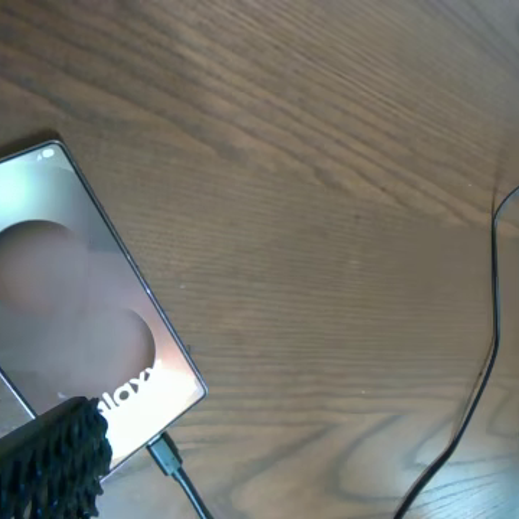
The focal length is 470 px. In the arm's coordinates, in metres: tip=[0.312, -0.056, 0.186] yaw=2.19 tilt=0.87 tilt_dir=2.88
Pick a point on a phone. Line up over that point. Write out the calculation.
Phone: at (5, 235)
Where the gripper would land: (75, 337)
Error right in the image ≈ -0.031 m
Error up in the image ≈ 0.049 m
Image right, in the arm's axes = (cos(yaw), sin(yaw)) = (cos(2.19), sin(2.19)) = (-0.580, 0.814)
Image up, in the arm's axes = (-sin(yaw), cos(yaw)) = (-0.814, -0.580)
Move = error right × image right + error up × image up = -0.031 × (-0.580, 0.814) + 0.049 × (-0.814, -0.580) = (-0.022, -0.054) m
New position = tip + move = (0.312, -0.056) + (-0.022, -0.054) = (0.290, -0.110) m
Length of the move = √((-0.022)² + (-0.054)²) = 0.058 m
Lined up before moving (within 0.02 m)? 0.058 ≥ 0.02, so no
